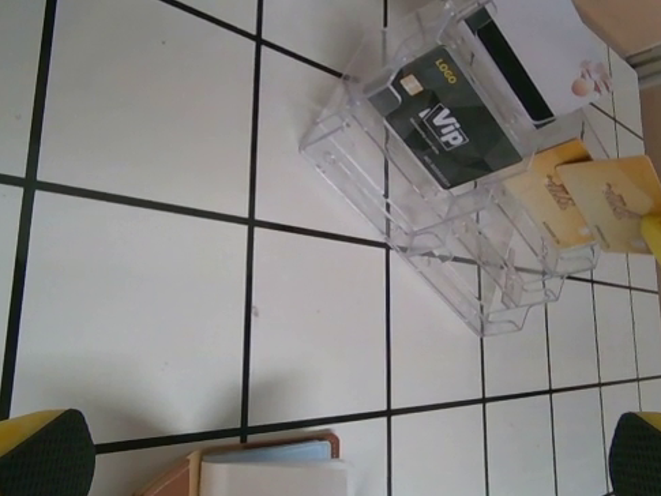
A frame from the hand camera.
Question: please estimate depth for the surface at (x=301, y=395)
Answer: about 0.278m

Question: Where in the image can you see a dark card?
Answer: (x=449, y=128)

